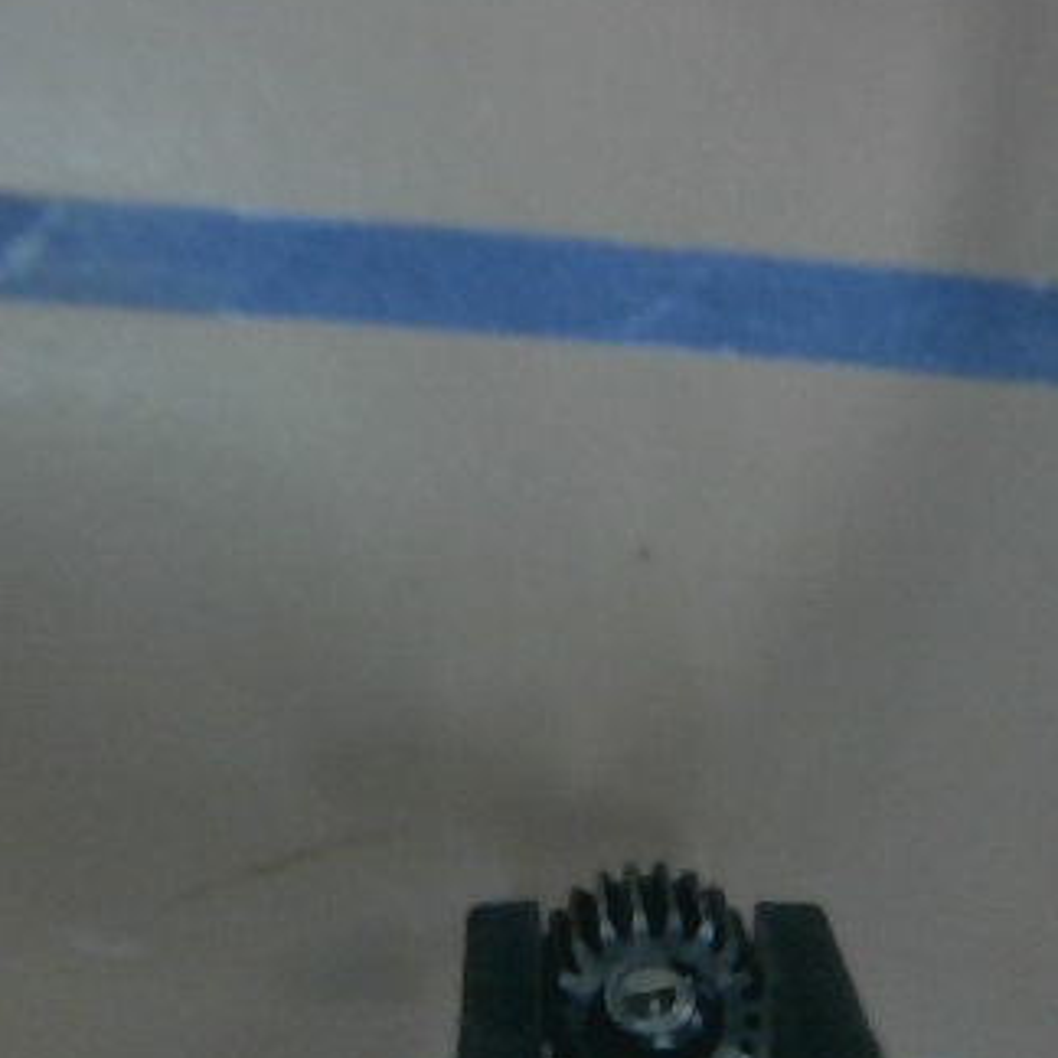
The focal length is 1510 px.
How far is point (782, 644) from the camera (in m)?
0.187
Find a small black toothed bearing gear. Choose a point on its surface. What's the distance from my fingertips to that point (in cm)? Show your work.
Where the fingertips would meet: pixel (645, 999), depth ≈ 16.0 cm
Small black toothed bearing gear: pixel (654, 974), depth ≈ 14.7 cm
Forward = object depth - fingertip depth = 14.7 - 16.0 = -1.3 cm
Right of the fingertips ≈ 0.0 cm
Down from the fingertips ≈ -0.7 cm
Total distance = sqrt(forward^2 + right^2 + down^2) = sqrt((-1.3)^2 + 0.0^2 + (-0.7)^2) = 1.5 cm
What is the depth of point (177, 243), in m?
0.177
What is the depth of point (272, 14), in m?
0.173
